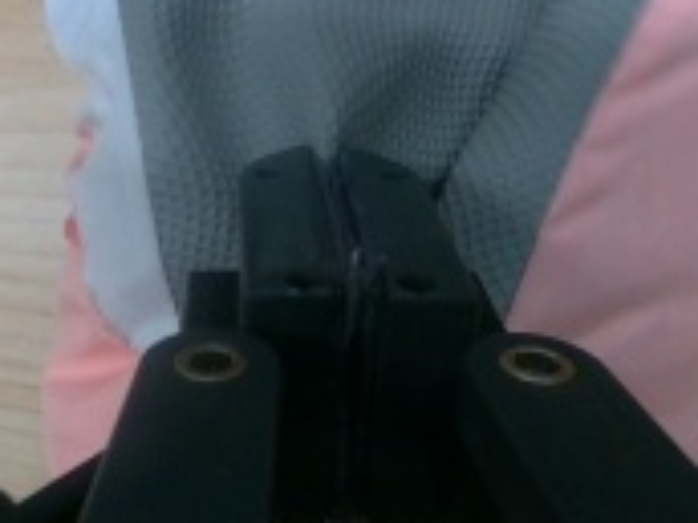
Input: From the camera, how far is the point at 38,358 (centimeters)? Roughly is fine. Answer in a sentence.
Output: The estimated depth of the point at 38,358 from the camera is 17 centimeters.
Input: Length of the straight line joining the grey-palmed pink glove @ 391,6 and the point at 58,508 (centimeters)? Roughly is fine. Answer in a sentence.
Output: The direct distance between the grey-palmed pink glove @ 391,6 and the point at 58,508 works out to 9 centimeters.
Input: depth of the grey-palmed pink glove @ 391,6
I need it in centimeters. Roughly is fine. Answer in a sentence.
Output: The distance between the lens and the grey-palmed pink glove @ 391,6 is 13 centimeters.
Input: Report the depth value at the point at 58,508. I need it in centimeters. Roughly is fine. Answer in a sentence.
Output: The range from the camera to the point at 58,508 is 6 centimeters.
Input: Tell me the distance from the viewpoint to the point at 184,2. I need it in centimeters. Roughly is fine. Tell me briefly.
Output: The point at 184,2 sits 12 centimeters from the camera.
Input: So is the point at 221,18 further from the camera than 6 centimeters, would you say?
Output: yes
